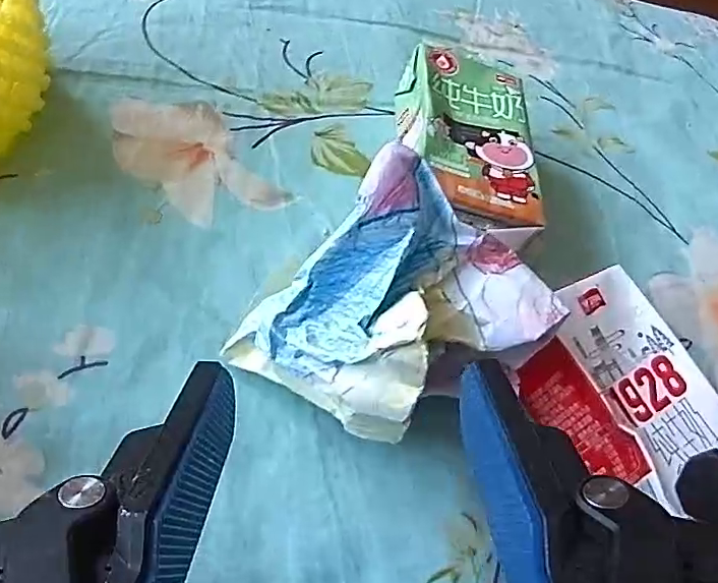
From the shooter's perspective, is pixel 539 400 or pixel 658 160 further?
pixel 658 160

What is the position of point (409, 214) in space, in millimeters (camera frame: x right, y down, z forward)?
(12, -19, 152)

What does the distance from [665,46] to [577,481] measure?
0.40m

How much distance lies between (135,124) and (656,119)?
276mm

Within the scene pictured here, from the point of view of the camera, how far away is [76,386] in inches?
6.52

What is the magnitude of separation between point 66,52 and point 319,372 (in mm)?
189

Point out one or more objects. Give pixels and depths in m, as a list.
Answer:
- crumpled paper wrapper (371, 331): 0.150 m

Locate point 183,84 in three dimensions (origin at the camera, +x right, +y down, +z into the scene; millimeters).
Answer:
(-73, -85, 244)

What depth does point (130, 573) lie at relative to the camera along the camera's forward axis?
0.07m

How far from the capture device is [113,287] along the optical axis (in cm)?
18.6

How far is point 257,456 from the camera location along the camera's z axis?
0.17 meters

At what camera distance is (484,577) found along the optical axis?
16.1cm

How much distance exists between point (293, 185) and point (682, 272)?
0.569 feet

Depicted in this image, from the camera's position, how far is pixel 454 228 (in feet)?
0.54

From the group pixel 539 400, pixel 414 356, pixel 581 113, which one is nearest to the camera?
pixel 414 356

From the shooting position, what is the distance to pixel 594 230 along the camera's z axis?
25.5cm

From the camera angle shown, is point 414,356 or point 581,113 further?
point 581,113

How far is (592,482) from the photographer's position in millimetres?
82
